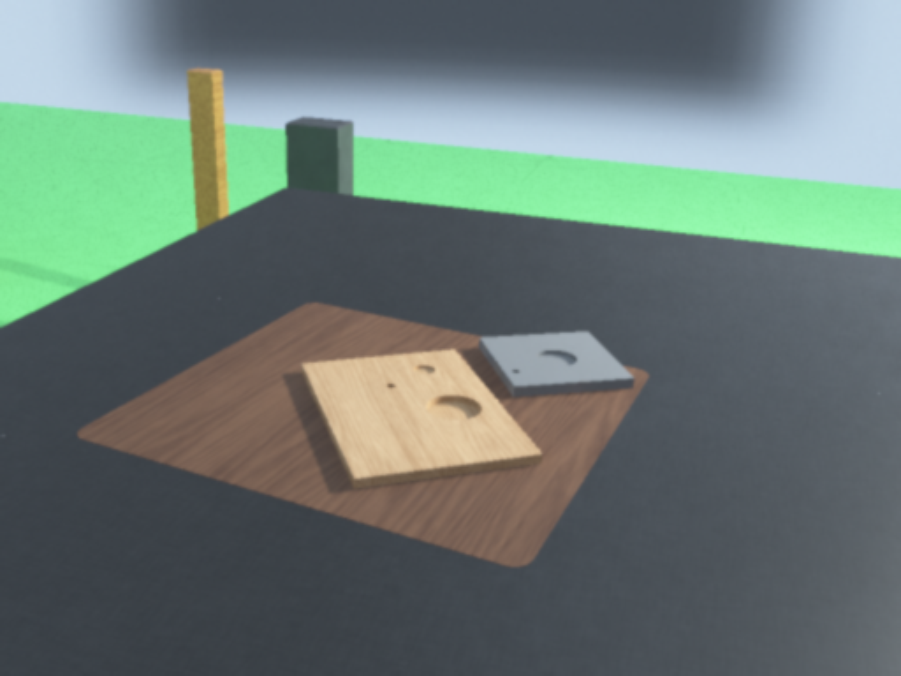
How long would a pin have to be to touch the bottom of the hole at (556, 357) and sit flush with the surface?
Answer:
5 millimetres
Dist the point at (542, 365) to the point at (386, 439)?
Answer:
202 millimetres
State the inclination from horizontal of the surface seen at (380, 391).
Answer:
1°
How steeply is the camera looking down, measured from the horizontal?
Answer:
22°
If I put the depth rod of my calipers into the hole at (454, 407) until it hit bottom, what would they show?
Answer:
7 millimetres
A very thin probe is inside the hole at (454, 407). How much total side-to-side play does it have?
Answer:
47 millimetres
